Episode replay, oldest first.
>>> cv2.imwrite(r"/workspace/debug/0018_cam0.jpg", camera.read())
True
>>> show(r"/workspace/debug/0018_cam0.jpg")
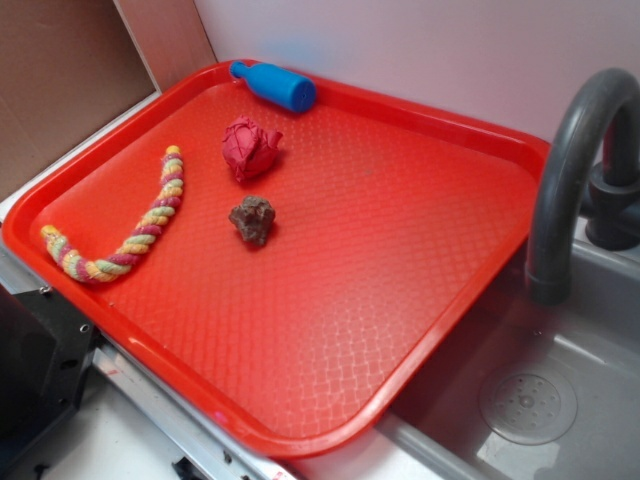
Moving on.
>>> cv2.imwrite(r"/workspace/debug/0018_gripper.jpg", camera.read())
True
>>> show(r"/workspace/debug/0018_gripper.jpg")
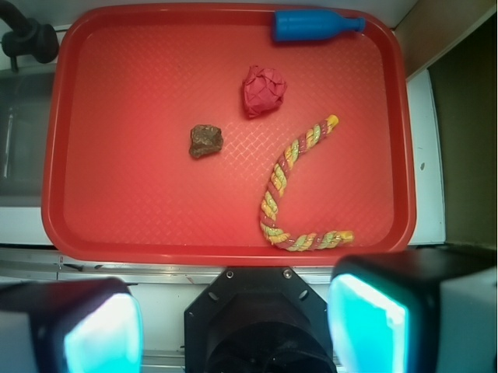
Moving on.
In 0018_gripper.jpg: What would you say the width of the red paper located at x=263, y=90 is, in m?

0.044 metres

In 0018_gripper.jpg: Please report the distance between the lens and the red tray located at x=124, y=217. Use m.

0.285 metres

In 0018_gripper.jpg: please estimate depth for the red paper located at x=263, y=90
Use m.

0.260 metres

